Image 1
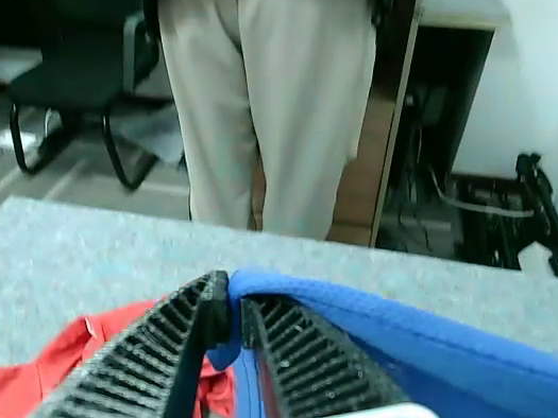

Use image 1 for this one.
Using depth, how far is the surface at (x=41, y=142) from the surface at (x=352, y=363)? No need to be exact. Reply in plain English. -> Looks like 2.2 m.
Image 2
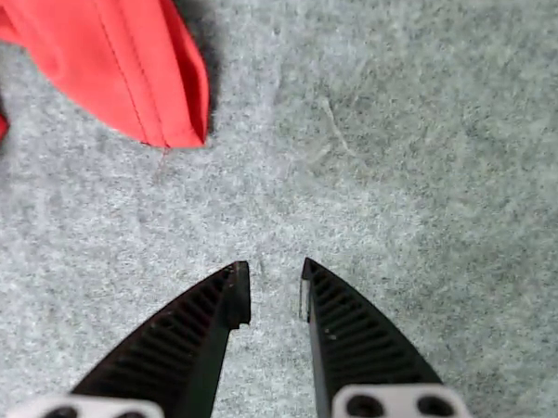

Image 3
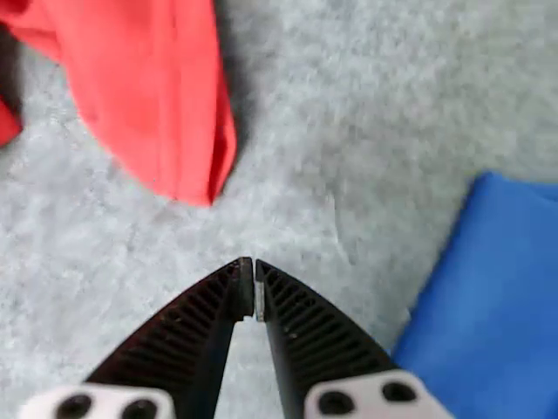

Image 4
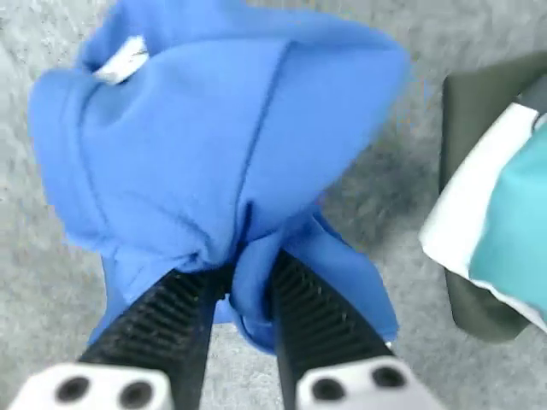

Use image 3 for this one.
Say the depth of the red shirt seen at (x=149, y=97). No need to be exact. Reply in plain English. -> That's 0.1 m.
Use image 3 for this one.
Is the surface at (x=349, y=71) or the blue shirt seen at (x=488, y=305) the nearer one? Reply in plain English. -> I'd say the surface at (x=349, y=71).
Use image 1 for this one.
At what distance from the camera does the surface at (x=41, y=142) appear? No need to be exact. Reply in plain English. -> I'd say 2.0 m.
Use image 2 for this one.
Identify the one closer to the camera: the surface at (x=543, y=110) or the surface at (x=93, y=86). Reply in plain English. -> The surface at (x=93, y=86) is nearer the lens.
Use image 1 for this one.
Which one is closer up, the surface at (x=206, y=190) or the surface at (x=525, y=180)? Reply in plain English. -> Pretty sure it's the surface at (x=206, y=190).
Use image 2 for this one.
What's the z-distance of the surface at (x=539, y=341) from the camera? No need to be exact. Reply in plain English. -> I'd say 0.2 m.
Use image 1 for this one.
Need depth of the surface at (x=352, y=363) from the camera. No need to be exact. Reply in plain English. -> I'd say 0.1 m.
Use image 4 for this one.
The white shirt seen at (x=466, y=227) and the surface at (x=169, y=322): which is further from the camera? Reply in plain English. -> the white shirt seen at (x=466, y=227)
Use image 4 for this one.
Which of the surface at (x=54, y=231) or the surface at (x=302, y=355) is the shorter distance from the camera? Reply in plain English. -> It looks like the surface at (x=302, y=355) is nearer.
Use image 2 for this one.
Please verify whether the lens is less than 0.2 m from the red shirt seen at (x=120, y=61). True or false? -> true
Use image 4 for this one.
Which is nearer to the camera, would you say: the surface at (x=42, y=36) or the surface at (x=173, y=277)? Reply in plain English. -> That would be the surface at (x=173, y=277).
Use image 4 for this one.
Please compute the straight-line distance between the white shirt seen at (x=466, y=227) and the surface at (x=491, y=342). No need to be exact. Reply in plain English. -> 0.1 m
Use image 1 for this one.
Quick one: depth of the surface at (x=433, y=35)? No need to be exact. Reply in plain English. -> 1.4 m, roughly.
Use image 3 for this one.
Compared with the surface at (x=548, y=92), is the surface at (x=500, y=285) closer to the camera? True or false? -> false
